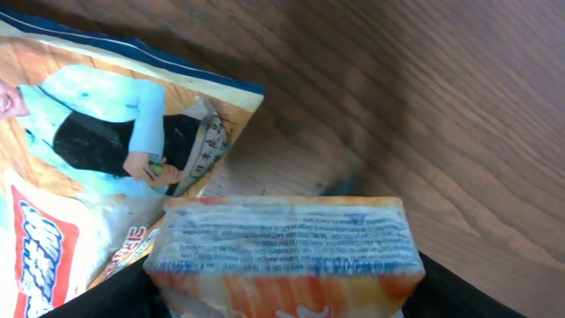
Q: alignment move for the orange-and-white packet? Give it in centimeters. Number only. Positive means left and up.
A: (+0.0, +2.0)
